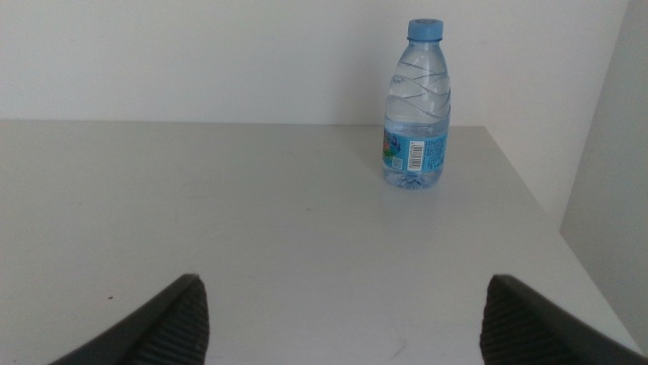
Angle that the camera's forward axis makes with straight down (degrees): 61
